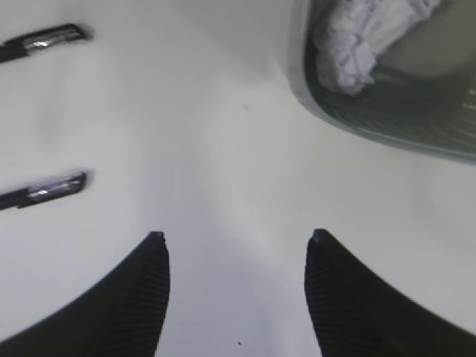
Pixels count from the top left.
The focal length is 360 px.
<question>Give the straight-line distance between the waste paper at x=368, y=36 and the tool tip.
A. 28 cm
B. 16 cm</question>
<answer>B</answer>
